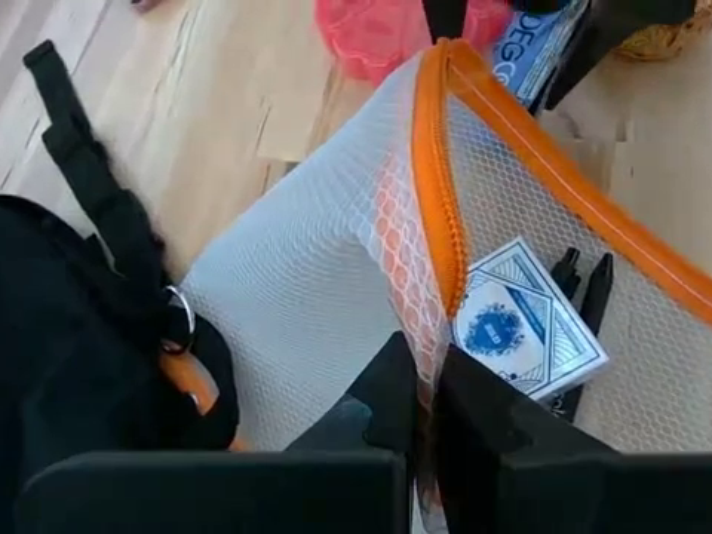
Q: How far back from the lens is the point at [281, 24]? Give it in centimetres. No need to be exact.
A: Roughly 34 centimetres
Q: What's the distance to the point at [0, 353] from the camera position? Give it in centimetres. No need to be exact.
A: Roughly 24 centimetres
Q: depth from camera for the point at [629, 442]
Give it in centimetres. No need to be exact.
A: Roughly 20 centimetres
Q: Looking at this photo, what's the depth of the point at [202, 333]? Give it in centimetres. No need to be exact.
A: Roughly 26 centimetres
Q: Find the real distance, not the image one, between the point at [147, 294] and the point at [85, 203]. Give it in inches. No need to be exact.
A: Roughly 4 inches
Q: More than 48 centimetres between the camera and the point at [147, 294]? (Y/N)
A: N
